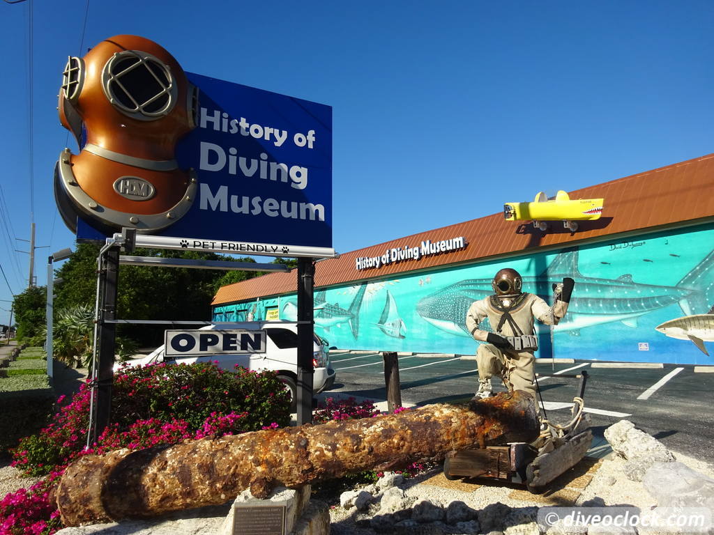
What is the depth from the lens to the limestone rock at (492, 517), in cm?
369.9
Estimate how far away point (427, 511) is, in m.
3.93
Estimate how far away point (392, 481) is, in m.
5.00
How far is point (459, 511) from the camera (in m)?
3.90
